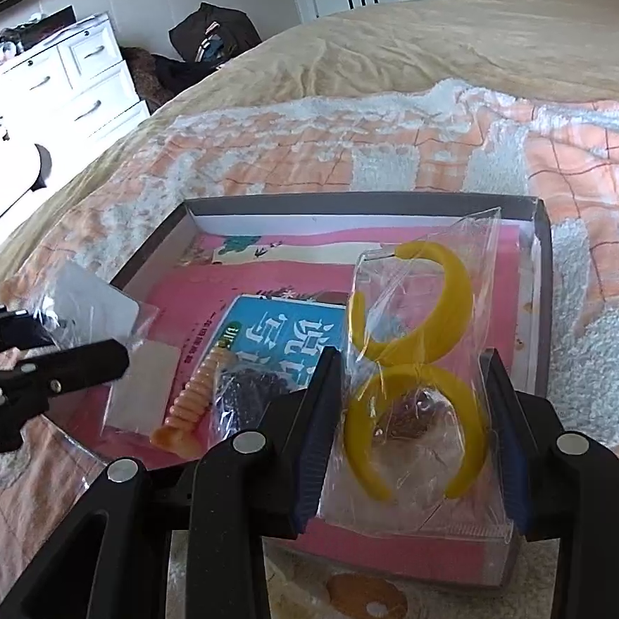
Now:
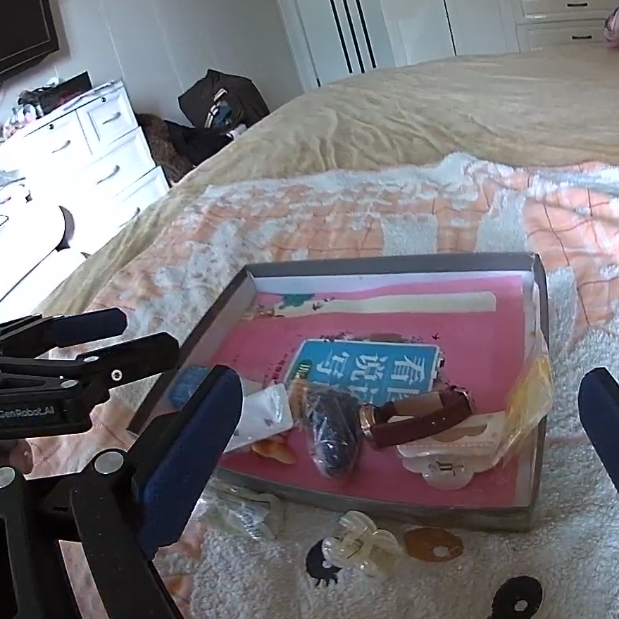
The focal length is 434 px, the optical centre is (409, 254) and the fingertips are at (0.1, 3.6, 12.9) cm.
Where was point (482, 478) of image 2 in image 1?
[444, 514]
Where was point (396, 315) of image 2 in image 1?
[352, 269]
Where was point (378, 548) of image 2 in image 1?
[288, 601]
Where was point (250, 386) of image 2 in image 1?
[165, 353]
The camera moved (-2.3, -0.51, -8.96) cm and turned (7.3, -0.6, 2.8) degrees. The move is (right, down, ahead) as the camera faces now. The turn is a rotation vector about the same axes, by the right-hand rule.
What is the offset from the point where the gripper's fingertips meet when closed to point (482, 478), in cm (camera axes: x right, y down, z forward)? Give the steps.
In image 1: (444, 514)
Lens distortion: large, but it has little effect on this depth
With the camera's turn undone = (444, 514) rotated by (-7.3, 0.6, -2.8) degrees = (467, 594)
Shift in y = 594 - 478 = 116 px
Pixels from centre = 594 - 254 = 340 px
Depth = (focal length * move down - pixels from centre * move ahead) / shift = (434 * (-0.51) - 340 * (-8.96)) / 116 = (-221.34 - (-3046.4)) / 116 = 2825.06 / 116 = 24.4 cm
Right of the camera ≈ 4.6 cm
Down from the camera ≈ 14.1 cm
Offset = (right, down, depth) - fingertips = (4.6, 14.1, 24.4) - (0.1, 3.6, 12.9) = (4.5, 10.5, 11.5) cm
Would closing now pinch that exact spot? no
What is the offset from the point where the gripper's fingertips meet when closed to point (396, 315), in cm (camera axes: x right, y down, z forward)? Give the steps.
In image 1: (352, 269)
Lens distortion: small
With the camera's turn undone = (352, 269) rotated by (-7.3, 0.6, -2.8) degrees = (358, 328)
Shift in x = 358 - 396 = -38 px
Pixels from centre = 358 - 409 = -51 px
Depth = (focal length * move right - pixels from centre * move ahead) / shift = (434 * (-2.3) - (-51) * (-8.96)) / (-38) = (-998.2 - 456.96) / (-38) = -1455.16 / (-38) = 38.3 cm
Right of the camera = (x - centre x) * depth / focal length = (396 - 409) * 38.3 / 434 = -1.1 cm
Down from the camera = (y - centre y) * depth / focal length = (315 - 254) * 38.3 / 434 = 5.4 cm
Offset = (right, down, depth) - fingertips = (-1.1, 5.4, 38.3) - (0.1, 3.6, 12.9) = (-1.2, 1.8, 25.4) cm
Would closing now pinch that exact spot? no
